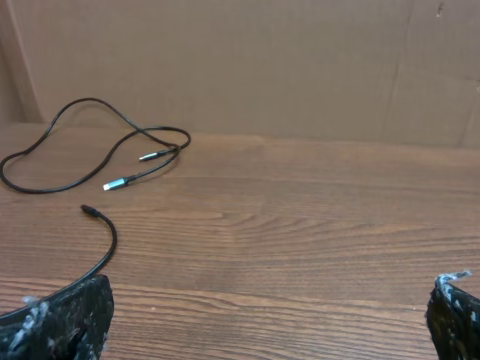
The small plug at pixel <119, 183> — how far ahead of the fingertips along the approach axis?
Still 0.327 m.
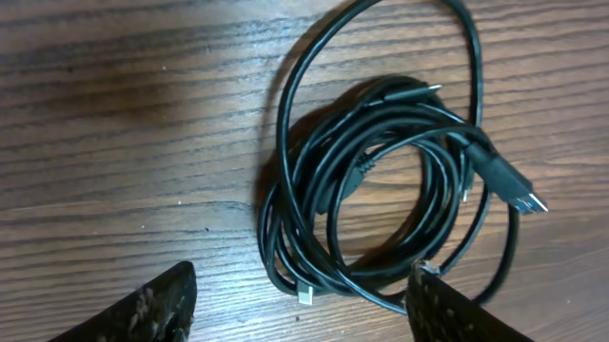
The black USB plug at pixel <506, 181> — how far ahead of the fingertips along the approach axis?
Still 0.061 m.
